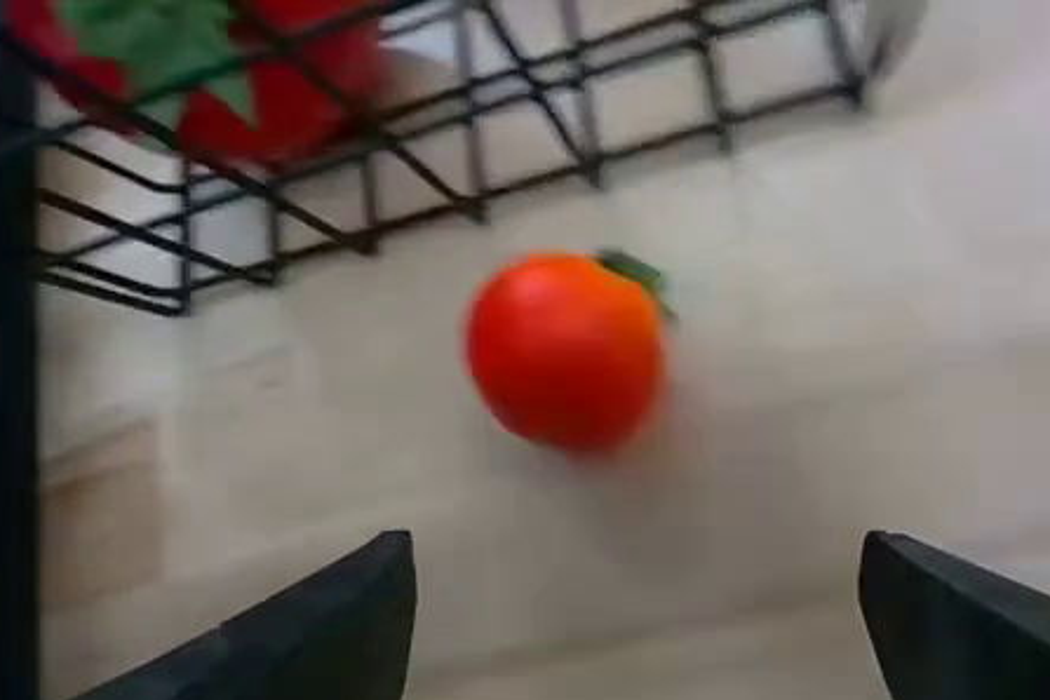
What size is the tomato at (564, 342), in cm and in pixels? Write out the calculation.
Real span ≈ 3.2 cm
Edge pixels: (564, 254), (564, 449)
Span in the image = 449 - 254 = 195 px
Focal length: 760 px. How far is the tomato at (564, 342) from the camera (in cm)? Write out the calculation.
Depth = focal length × real span / span in the image = 760 × 3.2 / 195 = 12.5 cm
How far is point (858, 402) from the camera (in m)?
0.130
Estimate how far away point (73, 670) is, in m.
0.163
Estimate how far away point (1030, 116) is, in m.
0.133
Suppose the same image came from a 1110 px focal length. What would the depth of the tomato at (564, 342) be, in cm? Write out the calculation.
Depth = focal length × real span / span in the image = 1110 × 3.2 / 195 = 18.2 cm
